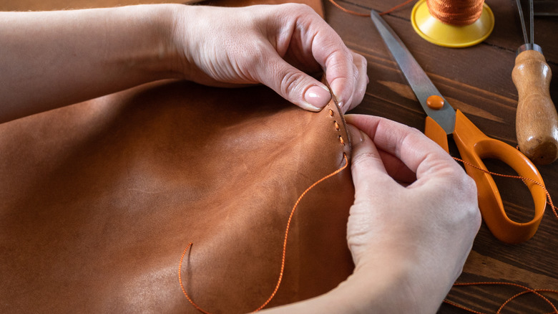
Tell me whether the scissors is closer to the camera than the surface at (366, 35). Yes or no? Answer: yes
Please compute the straight-line distance between the scissors at pixel (468, 146) and the scissors blade at pixel (415, 76). In cm, please. Answer: 7.3 centimetres
I want the one farther from the camera, the surface at (208, 244) or the surface at (37, 132). Answer: the surface at (37, 132)
I want to know how far the surface at (67, 201) is from the camera. In cm, please. Answer: 41.4 centimetres
Find the distance between the scissors blade and the camera. In cm, please. Answer: 47.1 centimetres
